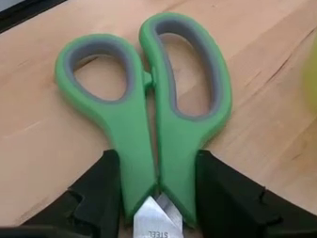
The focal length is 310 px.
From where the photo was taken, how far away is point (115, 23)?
16.7 centimetres

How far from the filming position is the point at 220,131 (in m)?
0.127

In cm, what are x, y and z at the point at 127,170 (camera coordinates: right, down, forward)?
(-1.1, 1.7, 10.1)

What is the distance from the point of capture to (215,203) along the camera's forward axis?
0.085m

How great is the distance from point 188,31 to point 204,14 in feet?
0.113

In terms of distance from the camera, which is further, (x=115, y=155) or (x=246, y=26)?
(x=246, y=26)

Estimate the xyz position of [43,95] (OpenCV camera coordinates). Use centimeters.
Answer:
(-5.7, -1.2, 14.4)

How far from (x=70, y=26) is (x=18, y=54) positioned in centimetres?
3.3

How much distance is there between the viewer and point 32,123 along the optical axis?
0.445 feet

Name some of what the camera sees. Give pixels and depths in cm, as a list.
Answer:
- scissors (148,101): 12.8 cm

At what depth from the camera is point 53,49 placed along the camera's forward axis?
0.161m

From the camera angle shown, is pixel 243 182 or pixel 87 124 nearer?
pixel 243 182

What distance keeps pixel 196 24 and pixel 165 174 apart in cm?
7.9

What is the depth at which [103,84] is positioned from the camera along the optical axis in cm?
13.7

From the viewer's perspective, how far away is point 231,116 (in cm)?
13.2

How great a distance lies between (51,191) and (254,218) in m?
0.080

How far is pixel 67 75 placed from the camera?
0.127m

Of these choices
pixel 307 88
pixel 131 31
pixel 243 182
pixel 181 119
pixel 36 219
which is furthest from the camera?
pixel 131 31
